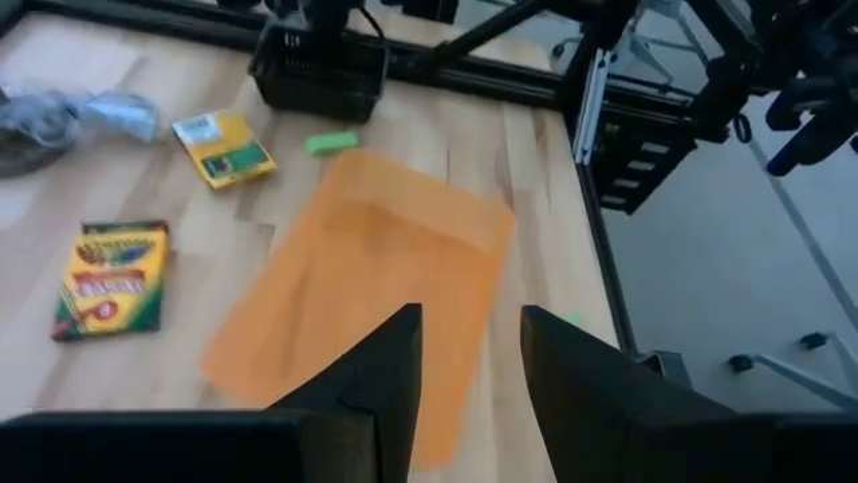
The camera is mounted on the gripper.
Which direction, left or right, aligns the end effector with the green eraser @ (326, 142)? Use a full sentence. Relative to the end effector, the green eraser @ (326, 142) falls on the left.
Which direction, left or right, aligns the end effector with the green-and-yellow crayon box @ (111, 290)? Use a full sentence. Relative to the end effector, the green-and-yellow crayon box @ (111, 290) falls on the left.
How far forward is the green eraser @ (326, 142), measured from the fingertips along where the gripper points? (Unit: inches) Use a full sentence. In the pointing direction, the distance still to close between the jaws and the green eraser @ (326, 142) is 16.6 inches.
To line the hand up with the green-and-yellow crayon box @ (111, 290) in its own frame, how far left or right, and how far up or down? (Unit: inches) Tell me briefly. The gripper should go 11.0 inches left and 4.0 inches down.
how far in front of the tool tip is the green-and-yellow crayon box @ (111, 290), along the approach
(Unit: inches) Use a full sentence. The remaining forward travel before the fingers are even with the green-and-yellow crayon box @ (111, 290) is 9.0 inches.
